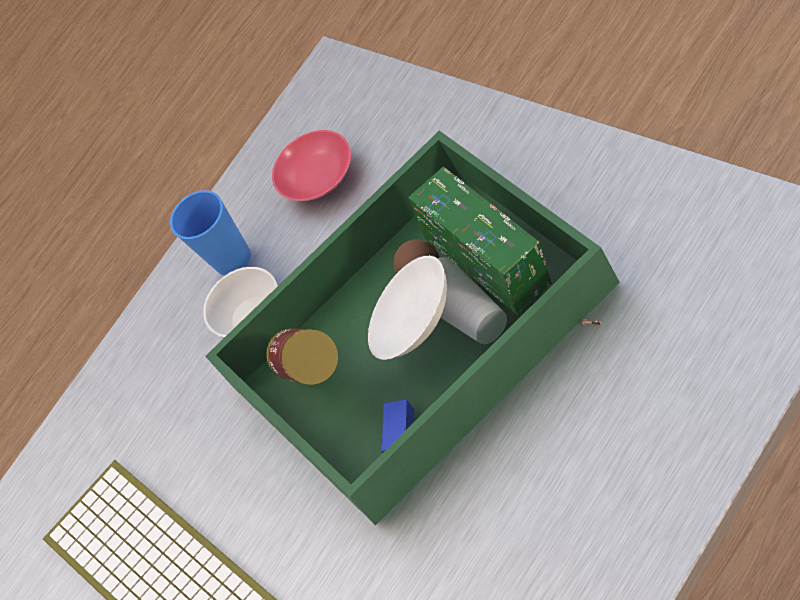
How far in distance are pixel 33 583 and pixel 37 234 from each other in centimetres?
141.3

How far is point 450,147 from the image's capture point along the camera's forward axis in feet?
7.565

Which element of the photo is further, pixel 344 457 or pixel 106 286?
pixel 106 286

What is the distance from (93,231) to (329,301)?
1.304 meters

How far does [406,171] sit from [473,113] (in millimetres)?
162

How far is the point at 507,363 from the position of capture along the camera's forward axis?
214.3cm

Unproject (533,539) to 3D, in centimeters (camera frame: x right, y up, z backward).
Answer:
(14.6, -26.1, -206.0)

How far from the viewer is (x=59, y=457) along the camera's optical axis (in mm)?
2380

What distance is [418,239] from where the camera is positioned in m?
2.287

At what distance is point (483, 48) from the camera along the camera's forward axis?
11.209 ft

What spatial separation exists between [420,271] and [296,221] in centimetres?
27.7

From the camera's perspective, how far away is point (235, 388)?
2.300 metres

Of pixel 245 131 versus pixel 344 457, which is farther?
pixel 245 131

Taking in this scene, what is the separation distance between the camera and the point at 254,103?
11.695 ft

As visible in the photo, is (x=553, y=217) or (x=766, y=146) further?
(x=766, y=146)

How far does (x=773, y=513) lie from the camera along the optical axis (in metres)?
2.715

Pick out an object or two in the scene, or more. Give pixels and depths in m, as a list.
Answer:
- cup [470, 306]: 2.184 m
- box [481, 240]: 2.147 m

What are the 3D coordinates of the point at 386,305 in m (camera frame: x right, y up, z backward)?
(-0.016, -0.007, -2.242)
